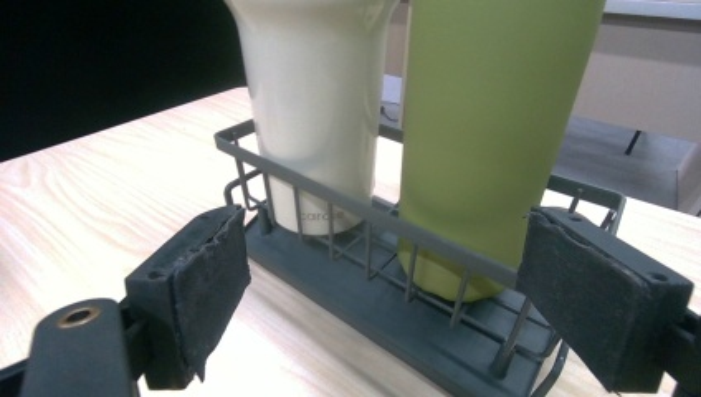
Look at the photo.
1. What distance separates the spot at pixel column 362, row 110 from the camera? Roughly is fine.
20cm
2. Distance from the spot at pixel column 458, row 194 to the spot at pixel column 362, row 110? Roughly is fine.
8cm
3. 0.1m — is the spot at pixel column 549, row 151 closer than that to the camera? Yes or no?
no
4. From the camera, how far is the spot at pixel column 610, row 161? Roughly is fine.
178cm
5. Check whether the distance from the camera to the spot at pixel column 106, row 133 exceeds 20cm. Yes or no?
yes
